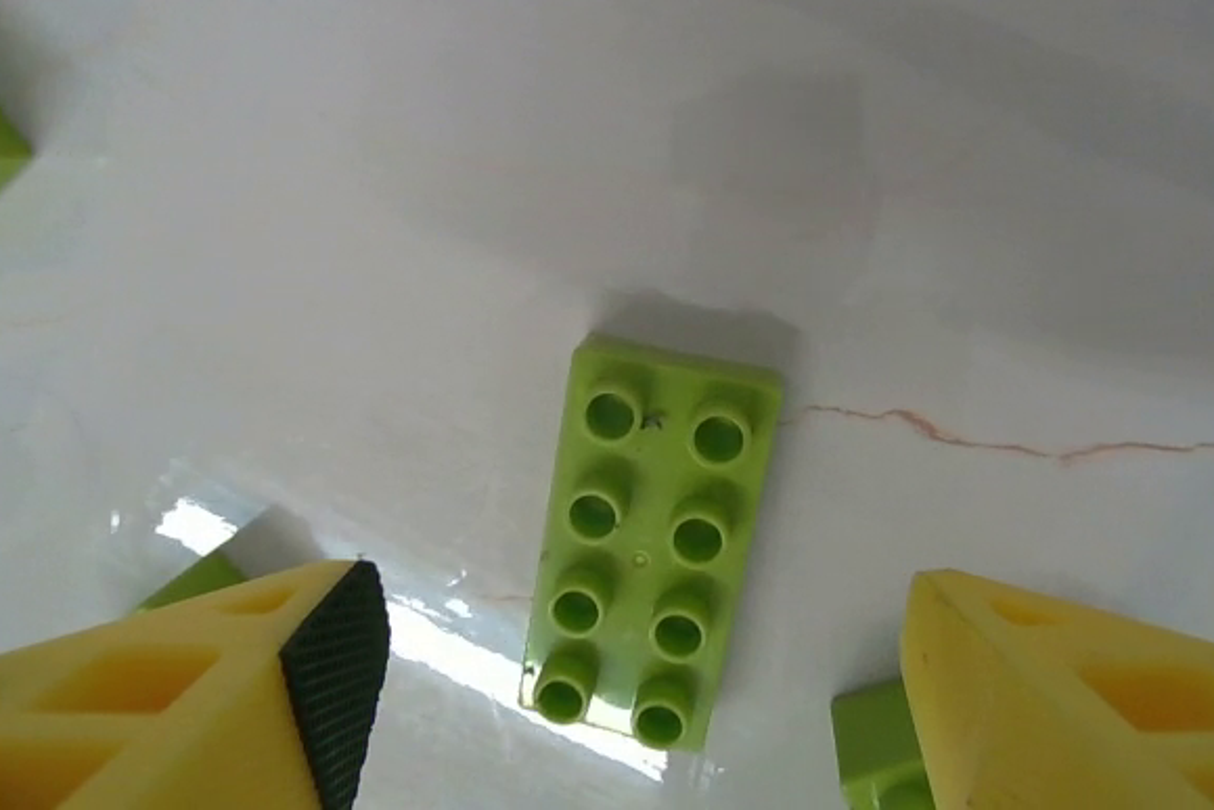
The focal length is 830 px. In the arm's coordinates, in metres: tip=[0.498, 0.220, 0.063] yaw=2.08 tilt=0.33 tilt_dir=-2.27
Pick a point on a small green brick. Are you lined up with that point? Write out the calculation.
Small green brick: at (880, 758)
Going straight down, the gripper lands at: (671, 490)
Error right in the image ≈ 0.033 m
Error up in the image ≈ -0.038 m
Image right, in the arm's axes = (cos(yaw), sin(yaw)) = (cos(2.08), sin(2.08)) = (-0.487, 0.873)
Image up, in the arm's axes = (-sin(yaw), cos(yaw)) = (-0.873, -0.487)
Move = error right × image right + error up × image up = 0.033 × (-0.487, 0.873) + (-0.038) × (-0.873, -0.487) = (0.017, 0.047) m
Goal = tip + move = (0.498, 0.220) + (0.017, 0.047) = (0.515, 0.267) m
Distance to move = √(0.017² + 0.047²) = 0.050 m
Lined up (within 0.02 m)? 0.050 ≥ 0.02, so no
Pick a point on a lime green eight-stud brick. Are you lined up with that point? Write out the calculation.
Lime green eight-stud brick: at (649, 570)
Going straight down, the gripper lands at: (671, 490)
Error right in the image ≈ -0.003 m
Error up in the image ≈ -0.014 m
Image right, in the arm's axes = (cos(yaw), sin(yaw)) = (cos(2.08), sin(2.08)) = (-0.487, 0.873)
Image up, in the arm's axes = (-sin(yaw), cos(yaw)) = (-0.873, -0.487)
Move = error right × image right + error up × image up = -0.003 × (-0.487, 0.873) + (-0.014) × (-0.873, -0.487) = (0.014, 0.004) m
Goal = tip + move = (0.498, 0.220) + (0.014, 0.004) = (0.512, 0.224) m
Distance to move = √(0.014² + 0.004²) = 0.015 m
Lined up (within 0.02 m)? 0.015 < 0.02, so yes
